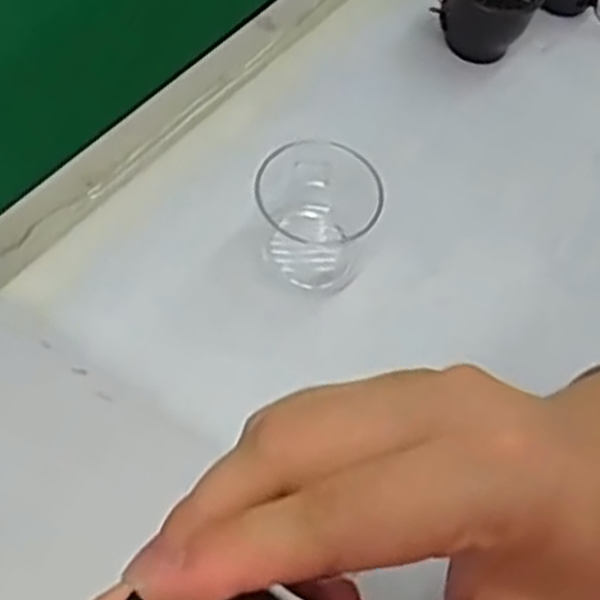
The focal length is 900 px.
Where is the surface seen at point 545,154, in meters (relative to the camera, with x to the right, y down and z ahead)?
(0.137, -0.081, 0.488)

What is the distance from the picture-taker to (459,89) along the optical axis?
1.715 ft

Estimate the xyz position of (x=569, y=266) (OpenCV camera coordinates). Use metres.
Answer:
(0.142, -0.018, 0.461)

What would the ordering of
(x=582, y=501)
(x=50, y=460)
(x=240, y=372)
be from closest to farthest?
(x=582, y=501) → (x=50, y=460) → (x=240, y=372)

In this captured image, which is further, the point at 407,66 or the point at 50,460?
the point at 407,66

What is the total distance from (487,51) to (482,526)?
388 millimetres

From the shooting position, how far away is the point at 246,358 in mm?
447

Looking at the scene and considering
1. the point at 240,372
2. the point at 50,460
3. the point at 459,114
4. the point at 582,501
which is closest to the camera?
the point at 582,501

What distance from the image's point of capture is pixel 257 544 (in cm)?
20.0

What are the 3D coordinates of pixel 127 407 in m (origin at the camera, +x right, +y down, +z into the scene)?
(-0.072, 0.045, 0.394)

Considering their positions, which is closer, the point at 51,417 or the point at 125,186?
the point at 51,417

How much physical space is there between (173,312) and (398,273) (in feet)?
0.370

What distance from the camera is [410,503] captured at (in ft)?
0.655

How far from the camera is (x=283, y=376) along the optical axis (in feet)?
1.470

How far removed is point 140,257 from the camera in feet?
1.483

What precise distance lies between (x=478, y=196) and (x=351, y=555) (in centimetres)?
30.5

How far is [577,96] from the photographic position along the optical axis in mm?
515

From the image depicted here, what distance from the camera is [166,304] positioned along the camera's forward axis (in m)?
0.447

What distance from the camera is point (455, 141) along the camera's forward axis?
0.493 metres

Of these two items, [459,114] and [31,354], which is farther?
[459,114]

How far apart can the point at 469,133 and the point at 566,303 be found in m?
0.110

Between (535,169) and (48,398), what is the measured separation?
0.273 m

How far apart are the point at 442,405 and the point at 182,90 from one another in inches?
13.80
